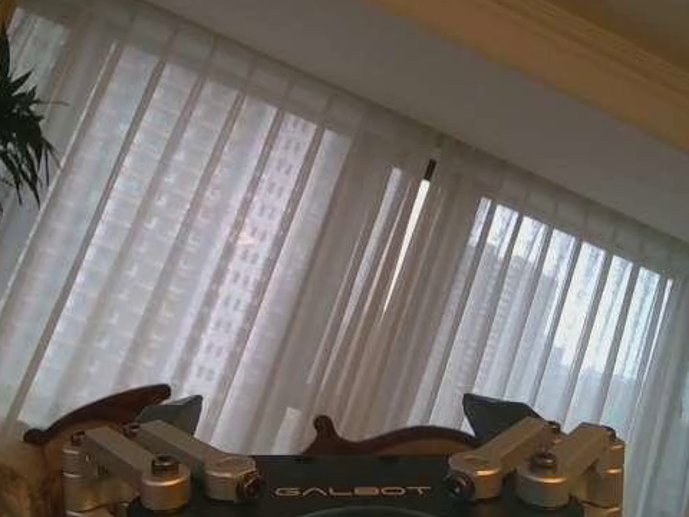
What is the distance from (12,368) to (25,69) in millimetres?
1267

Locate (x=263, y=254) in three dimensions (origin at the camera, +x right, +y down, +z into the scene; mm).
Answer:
(-370, -16, 2542)

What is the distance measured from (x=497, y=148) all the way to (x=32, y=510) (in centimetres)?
218.5

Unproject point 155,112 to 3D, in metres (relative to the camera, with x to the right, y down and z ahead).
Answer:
(-0.844, -0.651, 2.485)

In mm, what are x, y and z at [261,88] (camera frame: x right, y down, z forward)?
(-386, -789, 2620)

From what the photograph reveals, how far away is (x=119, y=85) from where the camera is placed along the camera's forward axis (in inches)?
97.07

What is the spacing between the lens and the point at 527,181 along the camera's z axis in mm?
2958

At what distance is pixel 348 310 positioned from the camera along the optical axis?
8.612ft

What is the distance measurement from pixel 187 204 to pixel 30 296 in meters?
0.762

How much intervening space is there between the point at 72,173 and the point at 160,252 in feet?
1.661

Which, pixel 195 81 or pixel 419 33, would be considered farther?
pixel 195 81

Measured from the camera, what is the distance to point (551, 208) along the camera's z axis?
297.8cm

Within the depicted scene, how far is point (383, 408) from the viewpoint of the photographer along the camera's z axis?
2.625 meters

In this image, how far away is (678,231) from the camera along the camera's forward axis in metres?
2.712

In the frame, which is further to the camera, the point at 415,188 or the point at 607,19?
the point at 415,188

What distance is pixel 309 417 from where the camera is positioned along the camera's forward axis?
8.211 ft

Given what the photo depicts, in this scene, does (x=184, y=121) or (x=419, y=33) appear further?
(x=184, y=121)

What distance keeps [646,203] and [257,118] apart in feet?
5.762

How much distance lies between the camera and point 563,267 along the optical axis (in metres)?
2.959

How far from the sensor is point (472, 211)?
2.870 metres

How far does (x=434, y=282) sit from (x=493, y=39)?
1218 millimetres
